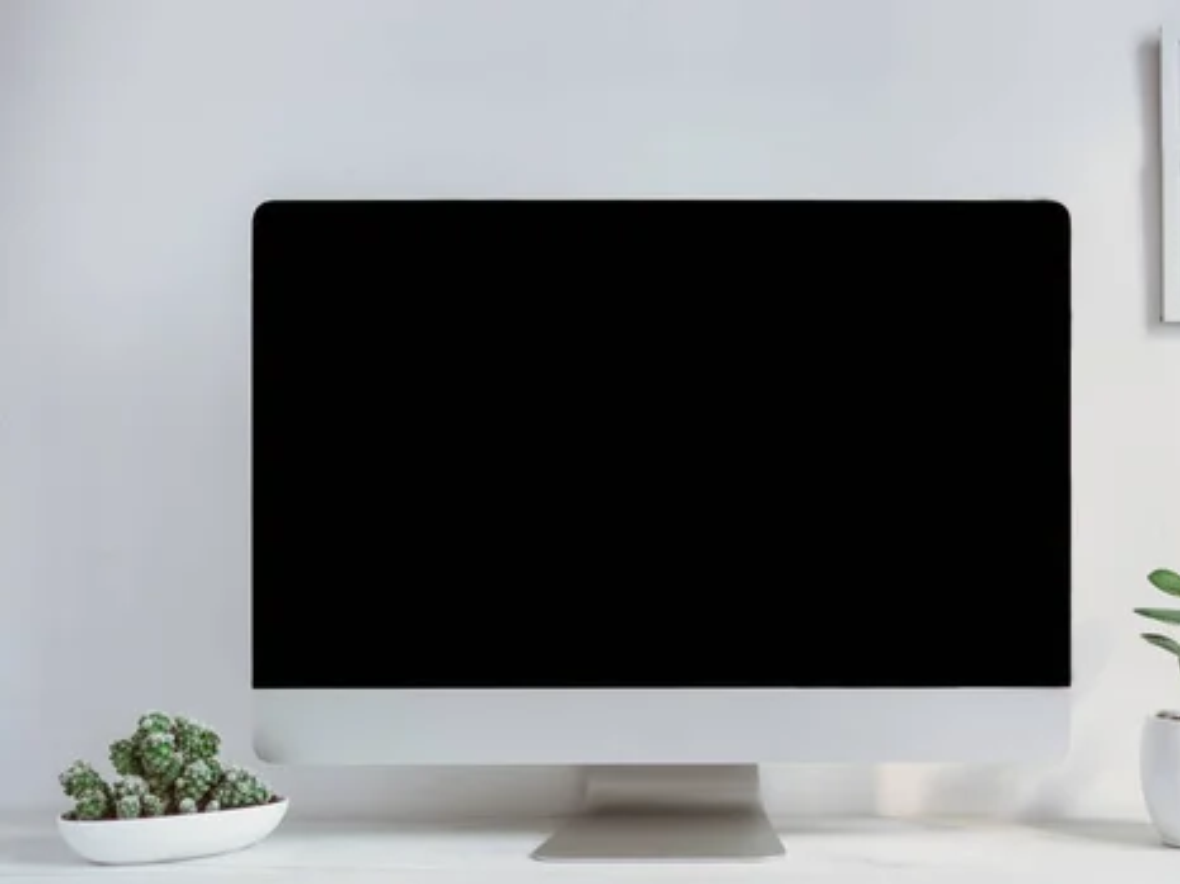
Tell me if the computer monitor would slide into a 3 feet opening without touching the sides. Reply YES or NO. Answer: YES.
